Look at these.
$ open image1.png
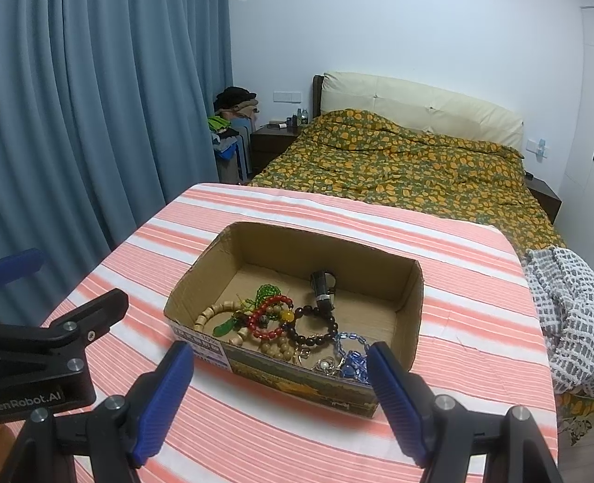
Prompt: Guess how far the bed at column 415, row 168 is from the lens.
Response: ~165.2 centimetres

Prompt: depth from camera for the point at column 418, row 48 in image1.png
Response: ~169.0 centimetres

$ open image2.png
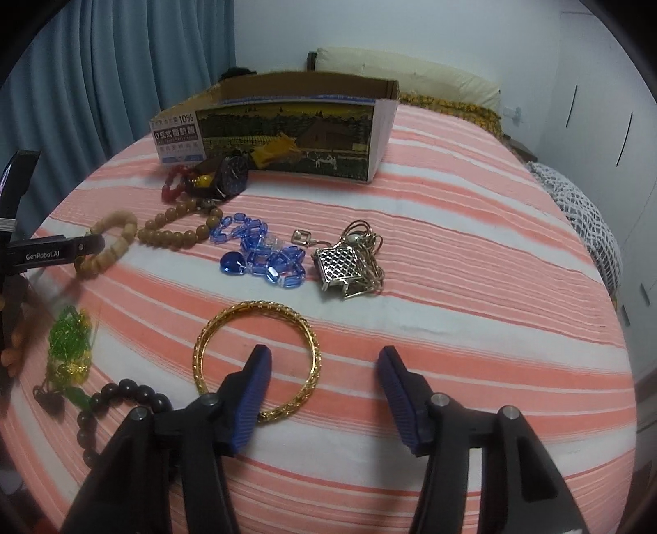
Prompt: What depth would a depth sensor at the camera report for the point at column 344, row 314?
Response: ~14.1 centimetres

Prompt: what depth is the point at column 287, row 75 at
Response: ~29.6 centimetres

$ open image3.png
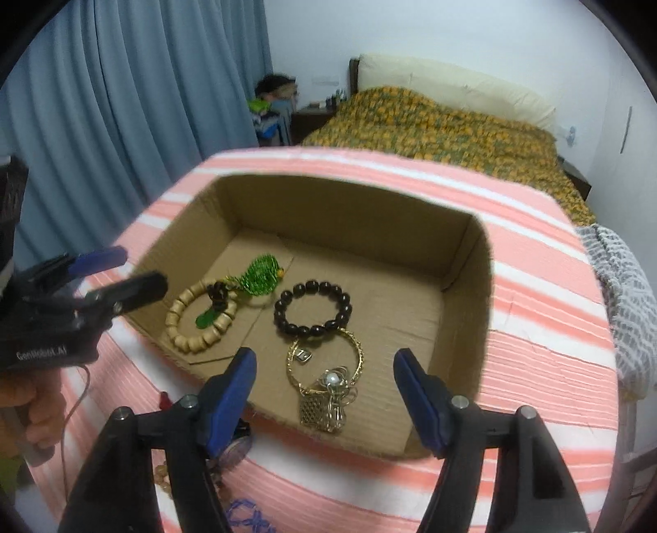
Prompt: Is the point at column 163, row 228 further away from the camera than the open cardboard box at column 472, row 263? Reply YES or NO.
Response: YES

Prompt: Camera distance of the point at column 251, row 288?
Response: ~26.6 centimetres

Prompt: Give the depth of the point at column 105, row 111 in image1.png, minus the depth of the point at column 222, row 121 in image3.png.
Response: -20.1 centimetres

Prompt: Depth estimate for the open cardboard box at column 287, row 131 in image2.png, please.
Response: ~20.6 centimetres

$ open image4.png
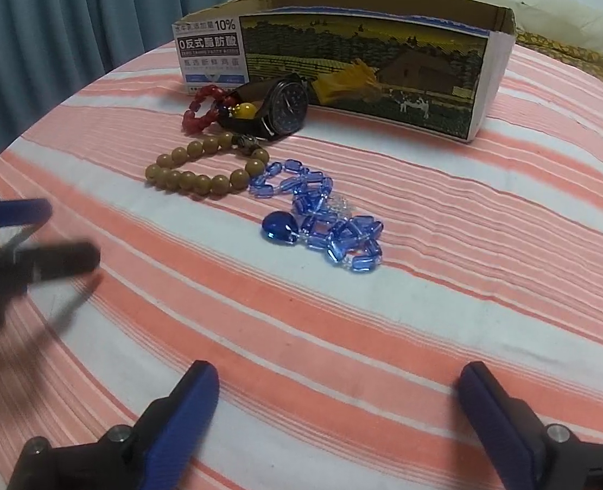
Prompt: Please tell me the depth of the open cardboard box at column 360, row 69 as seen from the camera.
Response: ~21.2 centimetres

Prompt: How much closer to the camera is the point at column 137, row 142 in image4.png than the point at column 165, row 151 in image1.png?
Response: 139.1 centimetres

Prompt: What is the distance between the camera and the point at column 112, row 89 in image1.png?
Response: ~114.3 centimetres

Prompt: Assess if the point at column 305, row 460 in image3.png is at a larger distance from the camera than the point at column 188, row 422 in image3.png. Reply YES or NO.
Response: YES

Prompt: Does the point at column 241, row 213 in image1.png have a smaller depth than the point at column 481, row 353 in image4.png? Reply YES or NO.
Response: NO

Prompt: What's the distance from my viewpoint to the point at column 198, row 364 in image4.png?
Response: ~10.7 centimetres

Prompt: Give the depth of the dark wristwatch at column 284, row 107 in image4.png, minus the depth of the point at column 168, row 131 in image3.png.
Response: -88.5 centimetres

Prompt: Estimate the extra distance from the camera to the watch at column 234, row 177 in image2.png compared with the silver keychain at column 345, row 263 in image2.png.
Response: ~5.9 centimetres

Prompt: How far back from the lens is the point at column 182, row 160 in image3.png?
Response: ~128.3 centimetres

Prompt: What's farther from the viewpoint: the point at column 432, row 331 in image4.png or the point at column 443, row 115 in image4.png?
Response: the point at column 443, row 115 in image4.png

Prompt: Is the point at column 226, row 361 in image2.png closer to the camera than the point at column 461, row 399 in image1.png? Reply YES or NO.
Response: YES

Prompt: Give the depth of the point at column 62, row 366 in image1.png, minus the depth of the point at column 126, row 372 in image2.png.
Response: -3.9 centimetres

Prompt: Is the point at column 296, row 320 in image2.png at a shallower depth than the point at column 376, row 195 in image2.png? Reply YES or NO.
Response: YES

